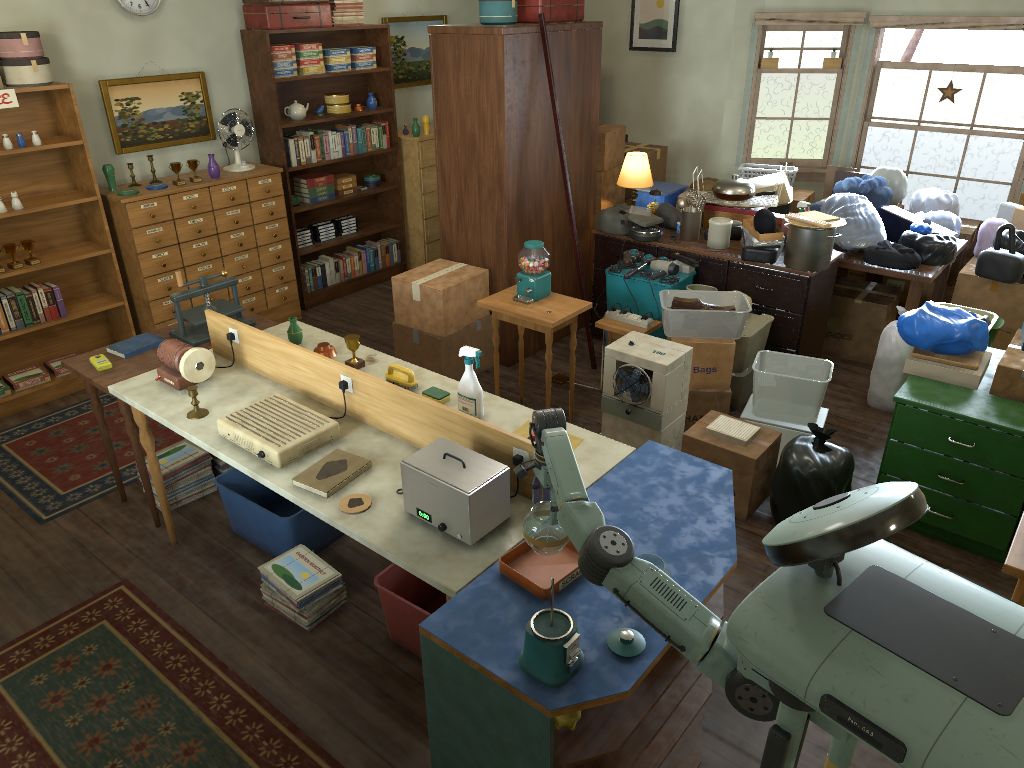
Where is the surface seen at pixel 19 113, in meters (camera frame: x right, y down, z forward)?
(-2.797, -1.536, 4.355)

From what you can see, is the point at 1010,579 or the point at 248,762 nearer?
the point at 248,762

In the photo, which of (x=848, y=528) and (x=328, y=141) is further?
(x=328, y=141)

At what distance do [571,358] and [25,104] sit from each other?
11.228 feet

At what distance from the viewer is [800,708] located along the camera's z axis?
114.2 cm

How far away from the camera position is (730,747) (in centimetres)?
248.1

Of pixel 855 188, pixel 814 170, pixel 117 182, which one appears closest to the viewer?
pixel 117 182

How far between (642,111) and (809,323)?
2.825 m

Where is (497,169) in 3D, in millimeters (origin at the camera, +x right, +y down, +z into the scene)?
(-85, -1252, 4475)

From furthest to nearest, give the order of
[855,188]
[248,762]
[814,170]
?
[814,170] → [855,188] → [248,762]

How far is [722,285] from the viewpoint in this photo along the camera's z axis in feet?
15.195

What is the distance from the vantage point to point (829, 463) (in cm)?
328.7

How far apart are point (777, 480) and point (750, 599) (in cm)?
235.0

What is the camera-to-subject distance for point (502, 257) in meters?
4.699

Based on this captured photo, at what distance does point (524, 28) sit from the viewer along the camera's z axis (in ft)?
13.857

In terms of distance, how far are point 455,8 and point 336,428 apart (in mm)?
5299

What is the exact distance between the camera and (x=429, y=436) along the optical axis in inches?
100.64

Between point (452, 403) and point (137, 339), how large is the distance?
163.5 cm

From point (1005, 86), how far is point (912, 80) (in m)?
0.598

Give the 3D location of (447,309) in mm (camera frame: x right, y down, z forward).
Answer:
(-380, -439, 4519)

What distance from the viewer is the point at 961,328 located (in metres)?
3.331

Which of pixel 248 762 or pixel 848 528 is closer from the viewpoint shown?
pixel 848 528

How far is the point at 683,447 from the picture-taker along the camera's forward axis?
3605 millimetres
